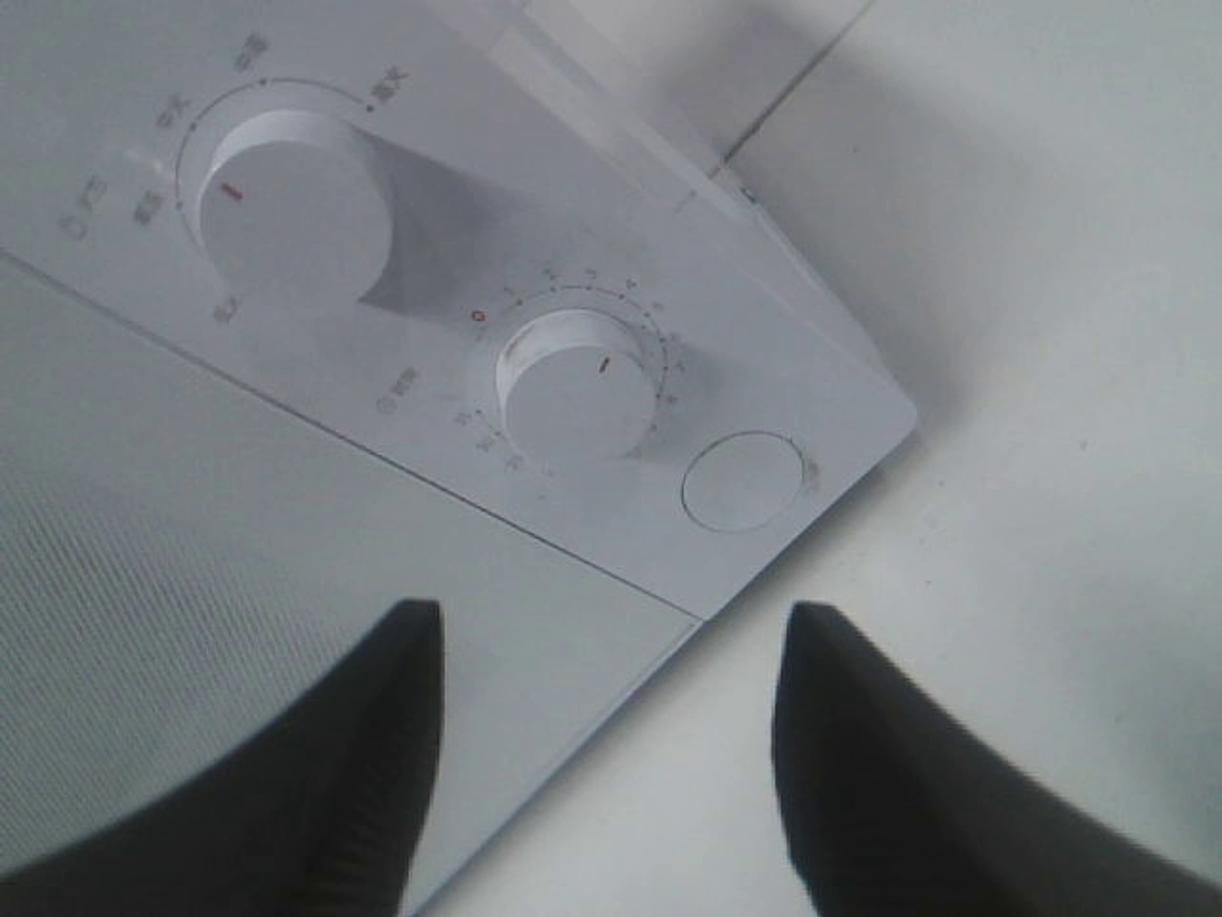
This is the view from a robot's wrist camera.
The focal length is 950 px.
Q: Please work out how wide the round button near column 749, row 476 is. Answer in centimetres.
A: 3.4 cm
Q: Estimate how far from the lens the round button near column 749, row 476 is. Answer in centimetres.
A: 25.9 cm
